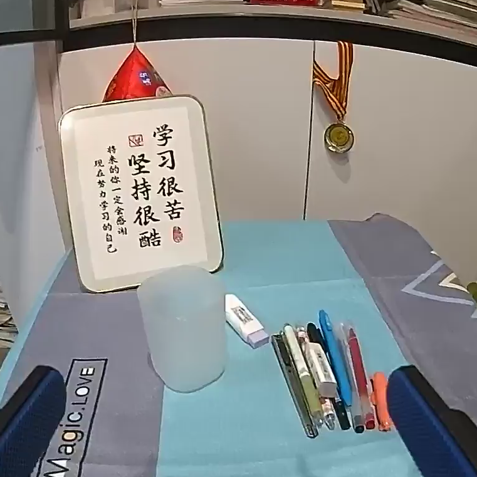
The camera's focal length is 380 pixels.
which direction does the orange pen @ (377, 388) need to be dragged to reach the frosted cup @ (182, 301), right or left? Answer: left
To put the orange pen @ (377, 388) at the frosted cup @ (182, 301), which way in the frame must it move? Answer with up or down. Answer: up
Does the frosted cup @ (182, 301) stay within the width that fits between gripper fingers opened to 0.1m? True or false? Answer: true
